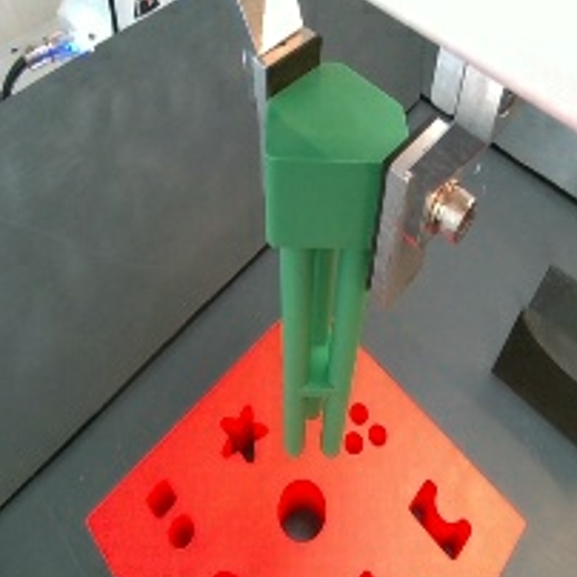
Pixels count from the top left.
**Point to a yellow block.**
I can't find the yellow block in this picture.

**What's the range from the camera to the point at column 552, row 364? Round it.**
37 cm.

**red block visible? (yes/no)**
Yes.

